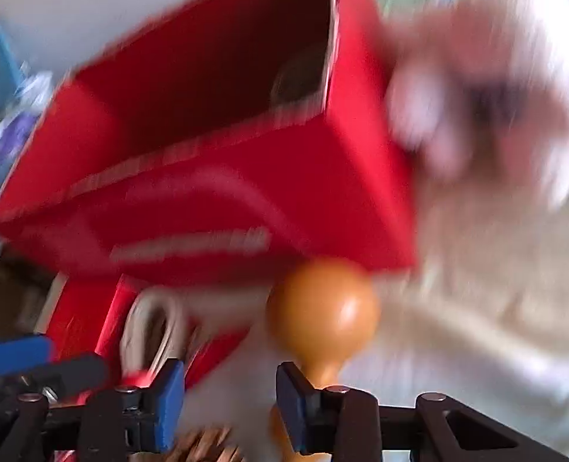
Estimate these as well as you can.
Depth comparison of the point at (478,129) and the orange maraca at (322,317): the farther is the point at (478,129).
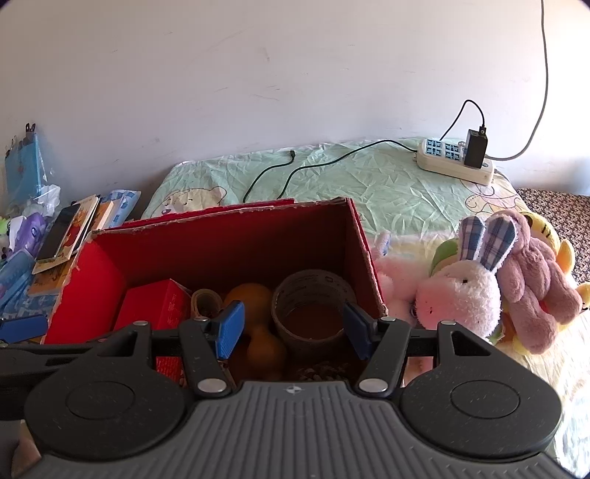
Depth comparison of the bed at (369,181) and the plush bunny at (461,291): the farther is the bed.
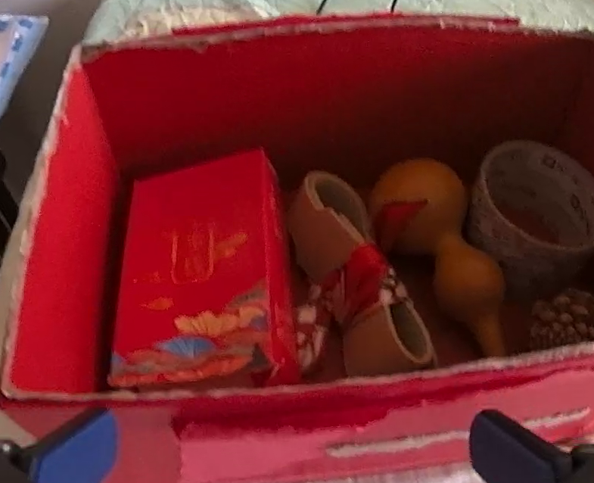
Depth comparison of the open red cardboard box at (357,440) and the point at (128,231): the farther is the point at (128,231).
